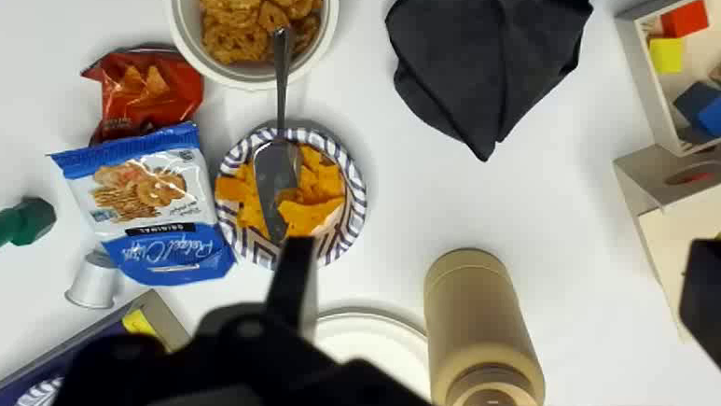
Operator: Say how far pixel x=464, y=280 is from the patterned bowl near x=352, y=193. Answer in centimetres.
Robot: 13.5cm
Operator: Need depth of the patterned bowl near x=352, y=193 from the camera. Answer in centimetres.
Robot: 66.4cm
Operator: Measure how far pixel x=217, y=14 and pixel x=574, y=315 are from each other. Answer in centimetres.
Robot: 46.9cm
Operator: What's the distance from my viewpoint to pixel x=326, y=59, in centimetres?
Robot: 65.7cm
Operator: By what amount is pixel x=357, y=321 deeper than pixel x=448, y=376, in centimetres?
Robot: 18.1cm
